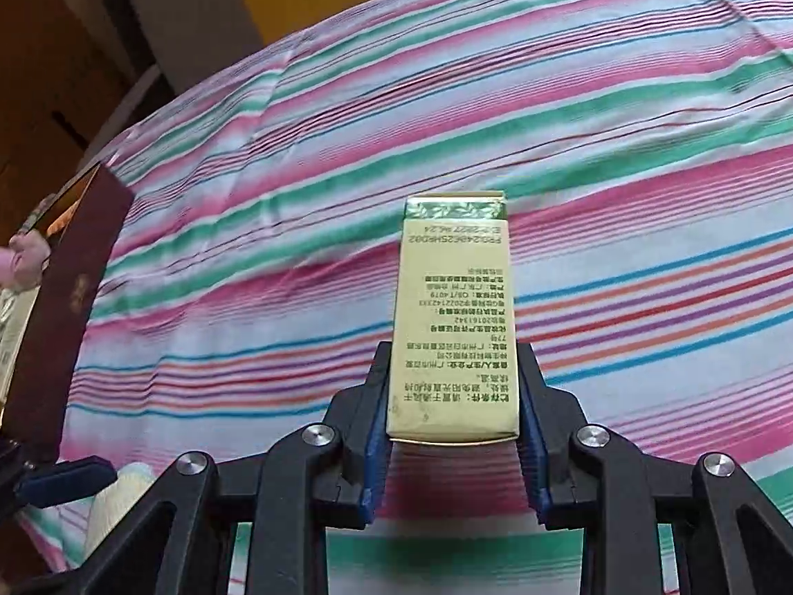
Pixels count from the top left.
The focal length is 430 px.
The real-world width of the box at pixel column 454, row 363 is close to 3.3 cm.
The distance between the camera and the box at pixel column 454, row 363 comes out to 10.9 cm.
